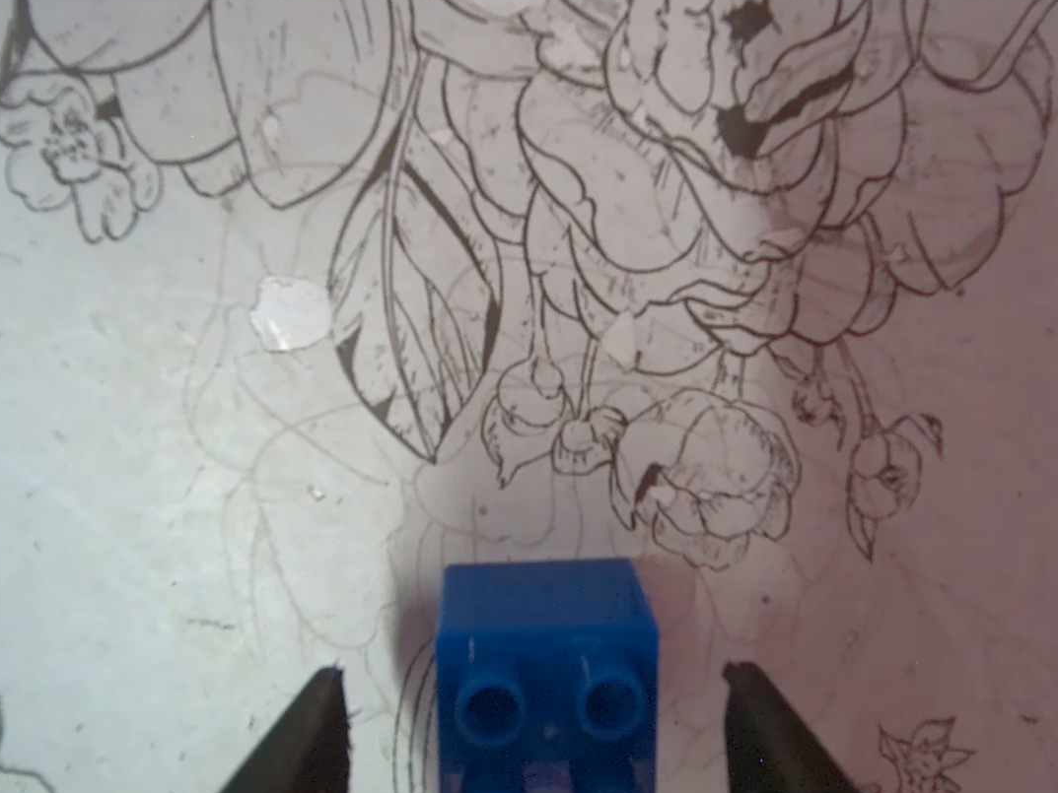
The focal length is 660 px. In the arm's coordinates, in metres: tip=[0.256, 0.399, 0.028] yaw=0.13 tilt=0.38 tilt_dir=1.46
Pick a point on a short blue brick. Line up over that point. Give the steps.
Short blue brick: pixel (543, 630)
Spot straight below the gripper: (543, 706)
Offset right in the image ≈ 0.000 m
Offset up in the image ≈ 0.012 m
Image right, in the arm's axes = (cos(yaw), sin(yaw)) = (cos(0.13), sin(0.13)) = (0.992, 0.130)
Image up, in the arm's axes = (-sin(yaw), cos(yaw)) = (-0.130, 0.992)
Move = offset right · image right + offset up · image up = 0.000 · (0.992, 0.130) + 0.012 · (-0.130, 0.992) = (-0.002, 0.012) m
Target = tip + move = (0.256, 0.399) + (-0.002, 0.012) = (0.254, 0.411) m
Distance to move = √((-0.002)² + 0.012²) = 0.012 m
Lined up already (within 0.02 m)? 0.012 < 0.02, so yes
